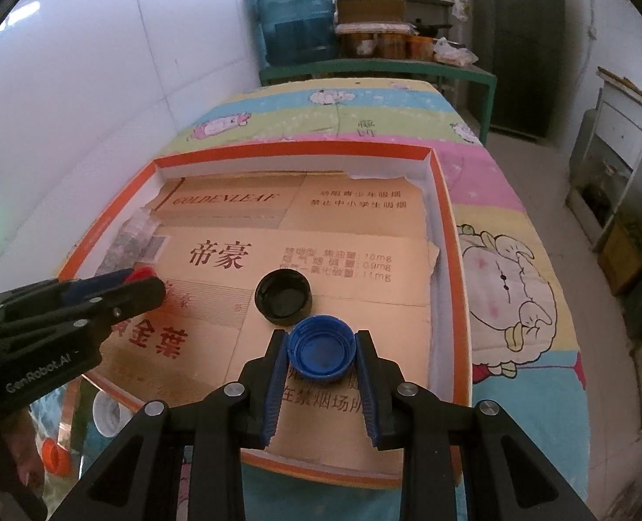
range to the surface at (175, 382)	0.13 meters.
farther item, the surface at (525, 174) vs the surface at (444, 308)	The surface at (525, 174).
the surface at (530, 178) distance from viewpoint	1.11 meters.
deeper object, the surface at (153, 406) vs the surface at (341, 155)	The surface at (341, 155).
